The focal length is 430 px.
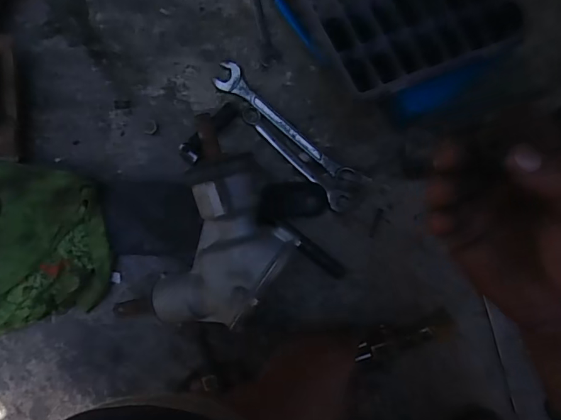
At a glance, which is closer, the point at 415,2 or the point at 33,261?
the point at 415,2

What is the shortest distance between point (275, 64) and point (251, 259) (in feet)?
0.820

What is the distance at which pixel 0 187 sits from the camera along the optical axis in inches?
18.31

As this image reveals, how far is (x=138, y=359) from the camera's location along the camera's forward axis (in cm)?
49.2

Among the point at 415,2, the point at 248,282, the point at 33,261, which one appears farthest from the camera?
the point at 33,261

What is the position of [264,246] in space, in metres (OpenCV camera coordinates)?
(-0.014, 0.032, 0.381)

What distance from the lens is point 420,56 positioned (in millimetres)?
400

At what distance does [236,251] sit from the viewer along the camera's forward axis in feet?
1.230

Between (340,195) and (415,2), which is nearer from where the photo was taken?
(415,2)

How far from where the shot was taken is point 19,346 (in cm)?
48.6

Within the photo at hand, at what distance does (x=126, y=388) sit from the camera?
486 mm

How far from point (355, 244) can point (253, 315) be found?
14.3cm

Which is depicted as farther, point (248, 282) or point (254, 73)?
point (254, 73)

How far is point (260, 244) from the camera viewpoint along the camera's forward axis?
15.01 inches

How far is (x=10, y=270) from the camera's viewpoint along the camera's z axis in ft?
1.550

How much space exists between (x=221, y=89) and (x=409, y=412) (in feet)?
1.413

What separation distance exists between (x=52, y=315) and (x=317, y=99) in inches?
15.34

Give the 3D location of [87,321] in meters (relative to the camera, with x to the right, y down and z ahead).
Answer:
(-0.219, 0.127, 0.487)

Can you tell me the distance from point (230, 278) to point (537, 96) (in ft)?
1.389

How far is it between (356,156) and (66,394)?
42.6cm

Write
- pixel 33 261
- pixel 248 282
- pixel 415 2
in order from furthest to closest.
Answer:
1. pixel 33 261
2. pixel 415 2
3. pixel 248 282

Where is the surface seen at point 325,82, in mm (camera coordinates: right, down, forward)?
(51, -146, 491)

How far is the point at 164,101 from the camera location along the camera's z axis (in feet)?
1.673
